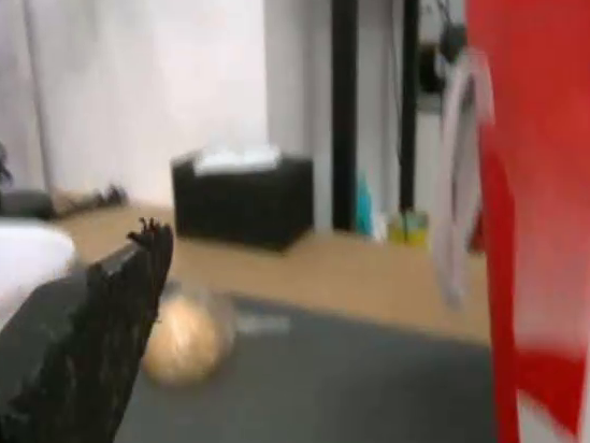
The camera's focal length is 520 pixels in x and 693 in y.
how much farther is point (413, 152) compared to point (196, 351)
98.7 cm
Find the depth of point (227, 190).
82.2 cm
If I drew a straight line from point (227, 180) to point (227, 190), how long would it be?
1.3 cm
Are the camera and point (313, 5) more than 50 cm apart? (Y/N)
Y
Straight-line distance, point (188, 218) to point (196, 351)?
36.4 cm
